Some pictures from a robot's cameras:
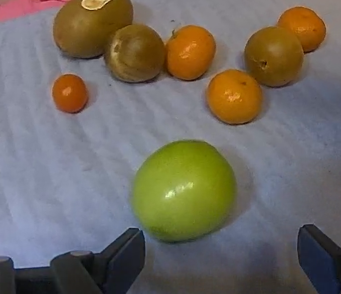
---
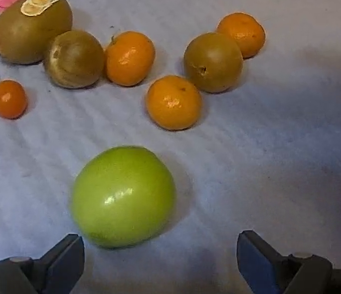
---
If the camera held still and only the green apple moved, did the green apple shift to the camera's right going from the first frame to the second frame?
No
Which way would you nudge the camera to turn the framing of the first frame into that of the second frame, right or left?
Right
